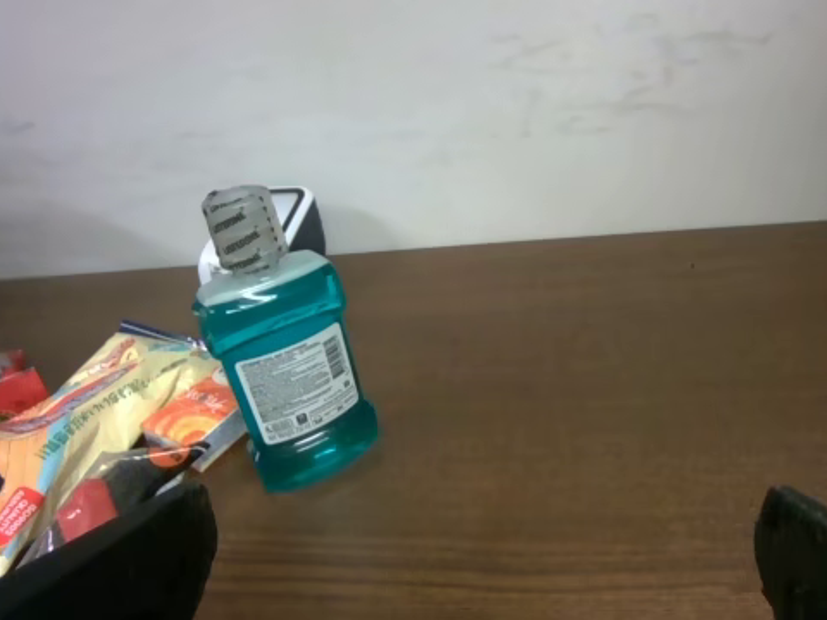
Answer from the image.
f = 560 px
Prompt: Would at least one of these be false in the camera view: 'the yellow wipes pack is right of the gripper', 'the gripper is left of the yellow wipes pack'? Format: JSON
Response: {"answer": "yes"}

Prompt: Scanning the image from right to left, is the yellow wipes pack passed before the bottle at <267, 309>? Format: JSON
Response: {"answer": "no"}

Prompt: If the gripper's lateral error is its position minus the bottle at <267, 309>'s, with leftward positive in the camera view, is that error positive or negative? Format: JSON
Response: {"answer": "negative"}

